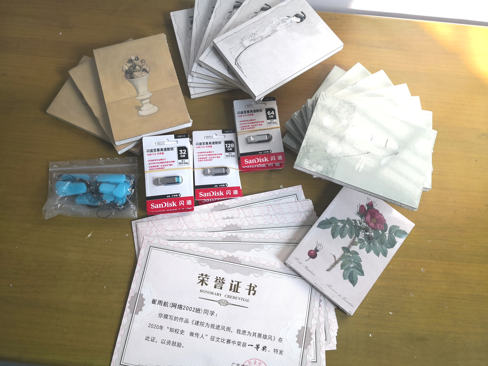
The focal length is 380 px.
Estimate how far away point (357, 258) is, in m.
0.63
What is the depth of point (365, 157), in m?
0.57
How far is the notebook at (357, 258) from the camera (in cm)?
63.5
